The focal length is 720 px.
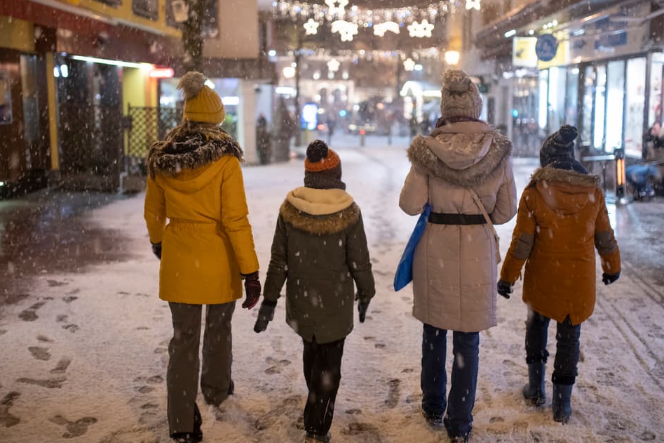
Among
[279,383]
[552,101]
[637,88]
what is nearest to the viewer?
[279,383]

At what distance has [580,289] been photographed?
4.11 metres

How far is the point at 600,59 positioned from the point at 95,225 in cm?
1247

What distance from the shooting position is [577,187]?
13.3ft

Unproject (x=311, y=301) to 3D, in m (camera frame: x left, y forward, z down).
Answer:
(0.11, 3.73, 0.41)

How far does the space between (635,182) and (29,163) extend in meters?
12.1

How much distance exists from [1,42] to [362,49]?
1129 inches

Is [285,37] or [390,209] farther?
[285,37]

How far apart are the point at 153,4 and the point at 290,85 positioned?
38.9m

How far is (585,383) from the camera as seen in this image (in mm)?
4792

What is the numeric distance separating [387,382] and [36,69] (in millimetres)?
12972

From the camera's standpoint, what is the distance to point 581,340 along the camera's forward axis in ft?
18.7

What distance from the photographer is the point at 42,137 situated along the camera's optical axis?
15309 millimetres

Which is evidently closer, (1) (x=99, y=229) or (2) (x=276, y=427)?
(2) (x=276, y=427)

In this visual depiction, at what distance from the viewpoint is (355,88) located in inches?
2855

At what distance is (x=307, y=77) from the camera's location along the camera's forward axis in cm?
6946

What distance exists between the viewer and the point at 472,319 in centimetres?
383

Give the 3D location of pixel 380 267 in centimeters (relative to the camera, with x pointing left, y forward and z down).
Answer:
(-55, 822, 52)

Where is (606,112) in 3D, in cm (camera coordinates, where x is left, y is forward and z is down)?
(-659, 1719, -261)

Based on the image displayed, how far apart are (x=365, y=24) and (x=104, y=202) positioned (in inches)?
819

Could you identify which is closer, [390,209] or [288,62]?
[390,209]

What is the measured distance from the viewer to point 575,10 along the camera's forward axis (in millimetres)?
17290

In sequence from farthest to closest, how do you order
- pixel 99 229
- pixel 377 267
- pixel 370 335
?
pixel 99 229, pixel 377 267, pixel 370 335
